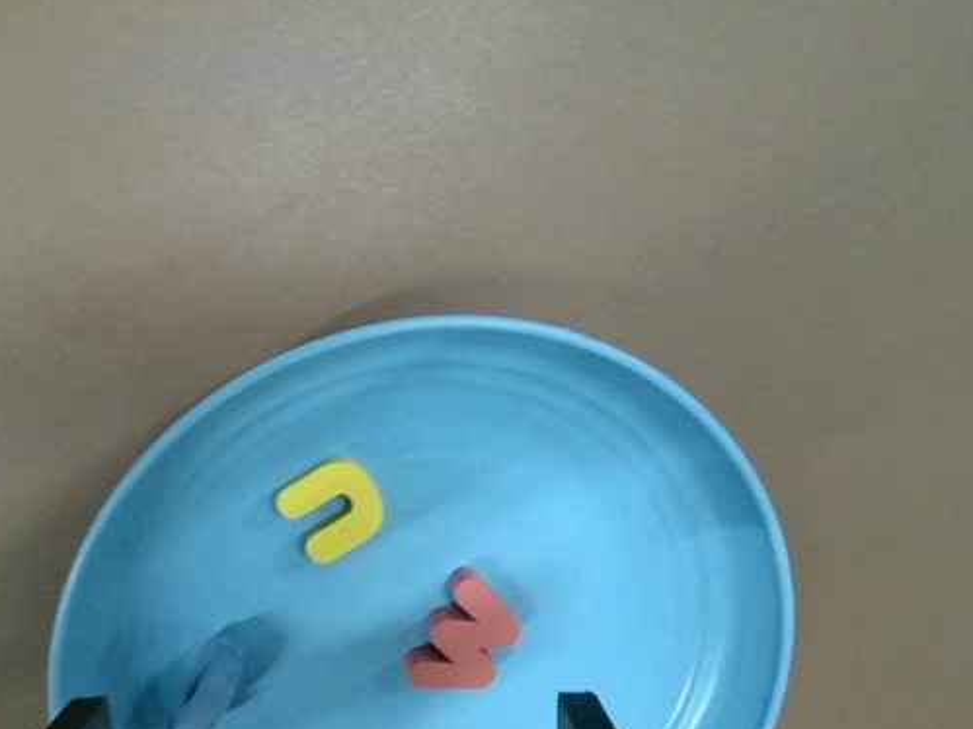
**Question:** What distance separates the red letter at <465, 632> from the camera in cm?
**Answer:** Roughly 21cm.

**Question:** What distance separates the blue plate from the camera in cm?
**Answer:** Roughly 21cm.

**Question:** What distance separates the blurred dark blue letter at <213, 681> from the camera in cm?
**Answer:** Roughly 19cm.

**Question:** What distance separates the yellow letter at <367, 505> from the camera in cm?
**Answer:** Roughly 20cm.

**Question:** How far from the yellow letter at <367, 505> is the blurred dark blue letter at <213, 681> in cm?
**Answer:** Roughly 6cm.

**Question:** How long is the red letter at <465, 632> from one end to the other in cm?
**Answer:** Roughly 3cm.

